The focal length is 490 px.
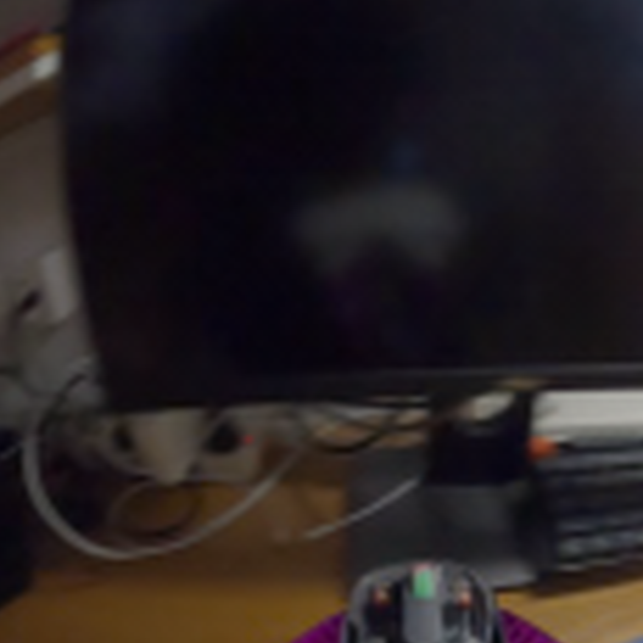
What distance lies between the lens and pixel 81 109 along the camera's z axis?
24.7 centimetres

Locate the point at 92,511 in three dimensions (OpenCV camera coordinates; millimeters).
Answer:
(-269, 192, 479)

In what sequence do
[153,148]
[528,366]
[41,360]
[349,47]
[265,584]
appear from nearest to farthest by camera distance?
1. [349,47]
2. [153,148]
3. [528,366]
4. [265,584]
5. [41,360]

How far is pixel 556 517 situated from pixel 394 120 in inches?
12.24

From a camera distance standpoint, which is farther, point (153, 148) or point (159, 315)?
point (159, 315)

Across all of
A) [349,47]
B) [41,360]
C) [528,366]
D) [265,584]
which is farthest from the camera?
[41,360]

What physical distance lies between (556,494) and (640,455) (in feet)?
0.335

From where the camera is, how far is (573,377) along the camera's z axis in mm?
277

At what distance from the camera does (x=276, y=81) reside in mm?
238

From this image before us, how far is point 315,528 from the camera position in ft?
1.405

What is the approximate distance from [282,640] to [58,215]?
1.717 ft

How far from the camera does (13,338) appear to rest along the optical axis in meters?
0.596

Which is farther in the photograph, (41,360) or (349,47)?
(41,360)

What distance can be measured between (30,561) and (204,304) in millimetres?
362

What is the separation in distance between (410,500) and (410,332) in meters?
0.223

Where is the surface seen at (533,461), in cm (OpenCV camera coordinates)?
(18.4, 11.8, 38.5)

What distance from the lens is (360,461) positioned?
0.494 meters

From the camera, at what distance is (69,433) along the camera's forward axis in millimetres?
587

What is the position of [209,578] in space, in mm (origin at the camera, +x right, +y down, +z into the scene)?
(-110, 219, 387)

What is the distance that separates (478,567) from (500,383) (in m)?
0.177

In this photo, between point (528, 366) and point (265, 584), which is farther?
point (265, 584)

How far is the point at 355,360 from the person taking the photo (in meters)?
0.288

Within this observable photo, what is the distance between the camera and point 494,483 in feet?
1.411
